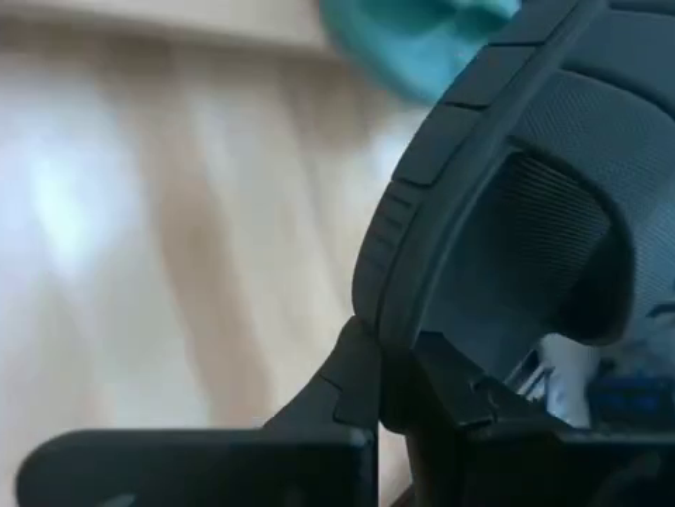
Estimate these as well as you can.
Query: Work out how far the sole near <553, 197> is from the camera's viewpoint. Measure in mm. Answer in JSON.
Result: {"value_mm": 122}
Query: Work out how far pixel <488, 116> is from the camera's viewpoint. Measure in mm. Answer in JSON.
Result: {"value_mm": 94}
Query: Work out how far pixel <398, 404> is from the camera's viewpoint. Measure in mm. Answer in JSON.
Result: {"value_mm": 90}
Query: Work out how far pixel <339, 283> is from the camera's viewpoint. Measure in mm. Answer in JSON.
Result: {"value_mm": 306}
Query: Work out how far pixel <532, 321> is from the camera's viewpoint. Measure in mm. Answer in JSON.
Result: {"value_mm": 152}
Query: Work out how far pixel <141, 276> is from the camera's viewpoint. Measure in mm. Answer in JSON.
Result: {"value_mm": 212}
